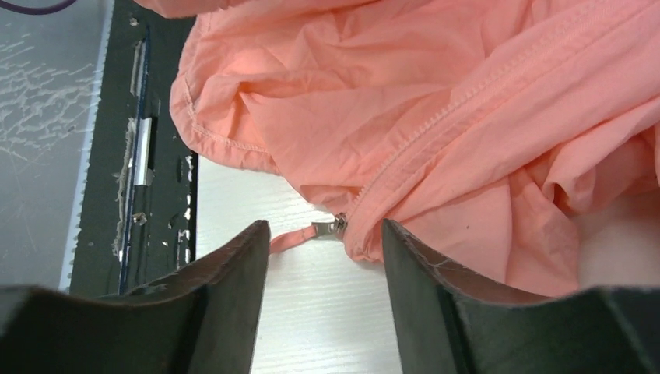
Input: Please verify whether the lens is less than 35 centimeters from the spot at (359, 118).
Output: yes
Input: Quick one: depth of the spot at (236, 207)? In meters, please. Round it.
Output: It's about 0.26 meters away.
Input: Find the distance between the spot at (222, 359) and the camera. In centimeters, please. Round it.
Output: Somewhere near 8 centimeters.
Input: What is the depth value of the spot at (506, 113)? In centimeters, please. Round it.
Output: I'd say 16 centimeters.
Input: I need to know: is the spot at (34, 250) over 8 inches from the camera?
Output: yes
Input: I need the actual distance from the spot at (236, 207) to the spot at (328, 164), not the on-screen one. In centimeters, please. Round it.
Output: That's roughly 9 centimeters.
